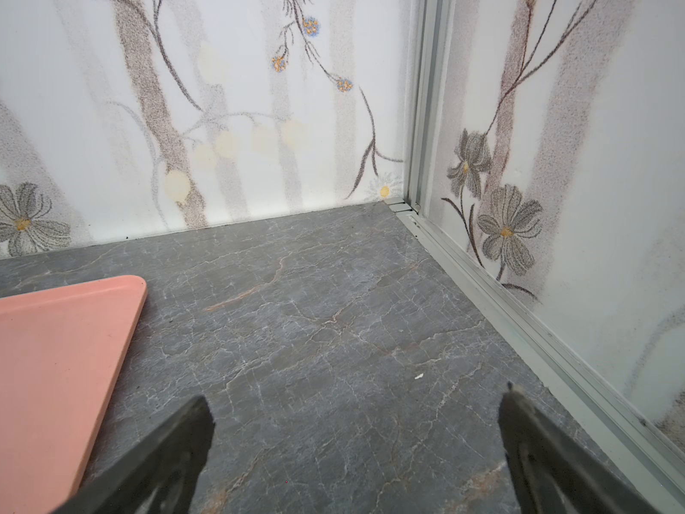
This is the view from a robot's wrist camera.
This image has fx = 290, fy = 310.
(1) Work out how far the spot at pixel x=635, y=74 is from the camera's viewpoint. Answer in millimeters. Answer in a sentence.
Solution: From the lens, the spot at pixel x=635, y=74 is about 205mm away.
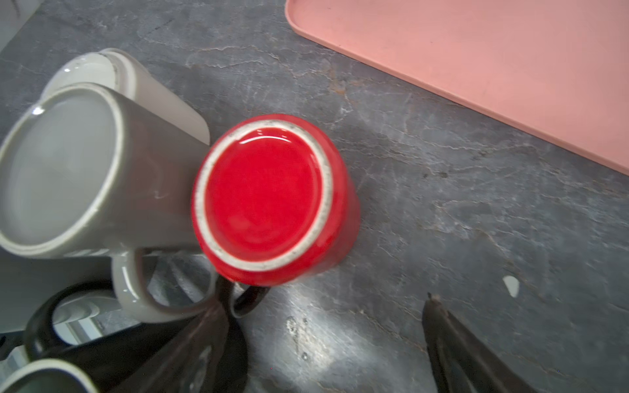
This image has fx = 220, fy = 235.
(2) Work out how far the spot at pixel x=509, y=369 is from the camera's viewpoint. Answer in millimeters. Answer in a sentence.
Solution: From the lens, the spot at pixel x=509, y=369 is about 61mm away.
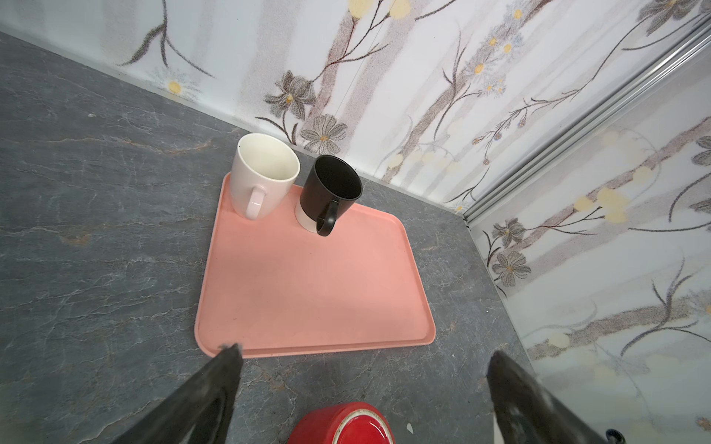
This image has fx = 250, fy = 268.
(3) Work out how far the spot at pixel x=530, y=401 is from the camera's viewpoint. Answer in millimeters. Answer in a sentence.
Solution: From the lens, the spot at pixel x=530, y=401 is about 70mm away.
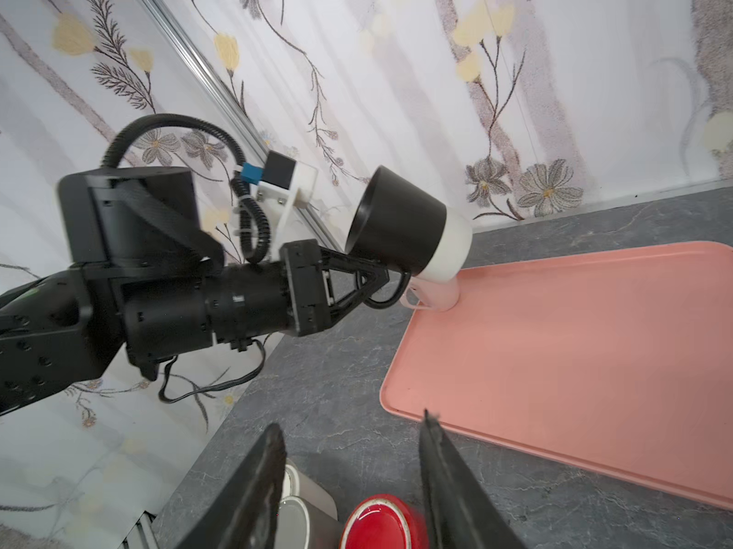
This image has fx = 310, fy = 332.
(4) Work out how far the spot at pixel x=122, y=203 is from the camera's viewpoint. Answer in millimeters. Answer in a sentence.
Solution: From the lens, the spot at pixel x=122, y=203 is about 174mm away.
